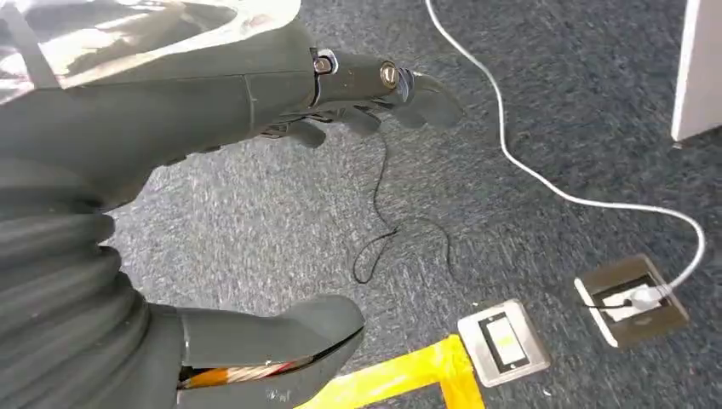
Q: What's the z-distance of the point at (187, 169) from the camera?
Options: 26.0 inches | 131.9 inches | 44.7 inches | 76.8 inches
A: 44.7 inches
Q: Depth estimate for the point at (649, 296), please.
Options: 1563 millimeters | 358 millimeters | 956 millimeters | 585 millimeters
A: 585 millimeters
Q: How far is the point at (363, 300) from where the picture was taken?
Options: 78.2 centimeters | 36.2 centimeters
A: 78.2 centimeters
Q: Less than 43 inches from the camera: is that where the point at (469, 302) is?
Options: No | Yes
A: Yes
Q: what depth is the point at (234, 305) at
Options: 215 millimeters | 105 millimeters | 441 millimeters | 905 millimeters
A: 905 millimeters
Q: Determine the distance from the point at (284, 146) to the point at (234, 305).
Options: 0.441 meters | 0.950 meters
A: 0.441 meters
